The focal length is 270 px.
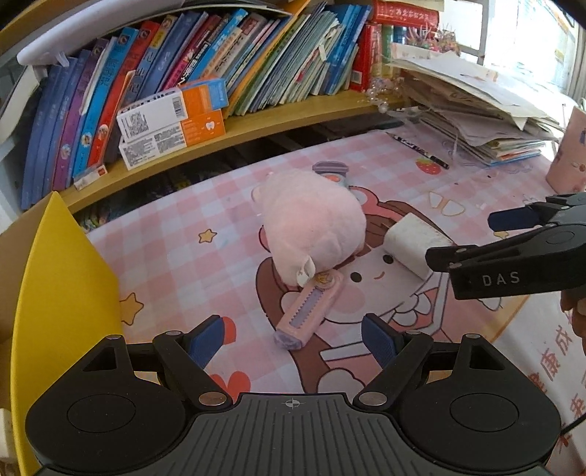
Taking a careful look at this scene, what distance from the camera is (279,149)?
51.8cm

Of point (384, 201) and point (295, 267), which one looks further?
point (384, 201)

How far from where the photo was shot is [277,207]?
0.19 m

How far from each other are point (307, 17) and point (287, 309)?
42.4 cm

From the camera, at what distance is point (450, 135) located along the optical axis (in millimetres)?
388

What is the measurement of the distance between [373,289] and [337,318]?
0.04m

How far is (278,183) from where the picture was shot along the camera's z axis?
0.677 ft

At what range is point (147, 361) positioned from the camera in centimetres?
8.3

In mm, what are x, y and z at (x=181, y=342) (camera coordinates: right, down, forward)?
(-43, 34, 94)

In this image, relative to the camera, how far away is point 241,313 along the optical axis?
0.21 m

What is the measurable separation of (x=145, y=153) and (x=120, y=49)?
0.16 m

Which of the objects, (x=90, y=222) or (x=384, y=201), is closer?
(x=384, y=201)

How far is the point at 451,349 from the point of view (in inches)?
3.17

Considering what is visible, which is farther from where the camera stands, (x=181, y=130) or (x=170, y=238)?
(x=181, y=130)

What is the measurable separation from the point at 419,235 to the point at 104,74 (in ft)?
1.40

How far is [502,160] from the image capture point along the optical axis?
13.16 inches

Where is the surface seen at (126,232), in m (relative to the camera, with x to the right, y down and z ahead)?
(-0.202, -0.025, 0.286)

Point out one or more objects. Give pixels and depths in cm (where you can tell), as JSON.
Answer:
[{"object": "cutter", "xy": [310, 311], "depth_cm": 19.2}, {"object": "plush", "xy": [311, 238], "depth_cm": 18.1}, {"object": "box", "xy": [55, 293]}, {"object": "mat", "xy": [190, 256], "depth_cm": 25.4}]
